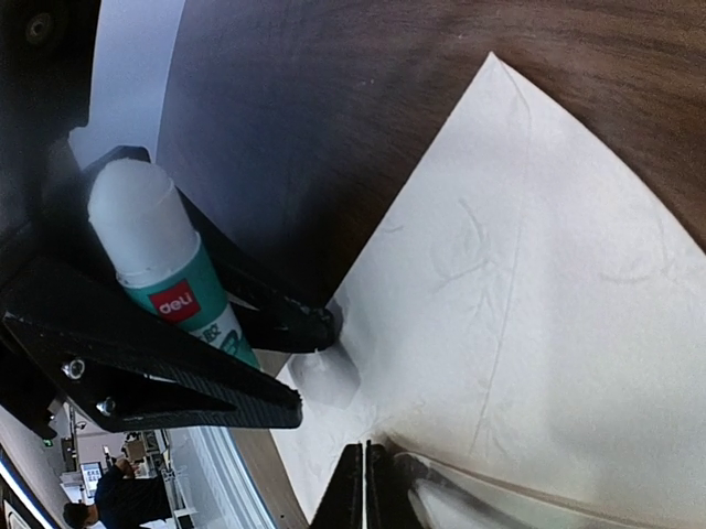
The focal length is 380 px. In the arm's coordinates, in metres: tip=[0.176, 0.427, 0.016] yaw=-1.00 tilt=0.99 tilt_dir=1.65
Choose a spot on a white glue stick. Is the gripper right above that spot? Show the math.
White glue stick: pixel (150, 241)
Going straight down, the gripper lands at: (375, 458)
Offset right in the image ≈ -0.008 m
Offset up in the image ≈ 0.060 m
Image right, in the arm's axes = (cos(yaw), sin(yaw)) = (cos(-1.00), sin(-1.00)) = (0.540, -0.841)
Image up, in the arm's axes = (-sin(yaw), cos(yaw)) = (0.841, 0.540)
Move = offset right × image right + offset up × image up = -0.008 × (0.540, -0.841) + 0.060 × (0.841, 0.540) = (0.046, 0.039) m
New position = tip + move = (0.176, 0.427) + (0.046, 0.039) = (0.222, 0.466) m
Distance to move = √(0.046² + 0.039²) = 0.060 m
Lined up (within 0.02 m)? 0.060 ≥ 0.02, so no
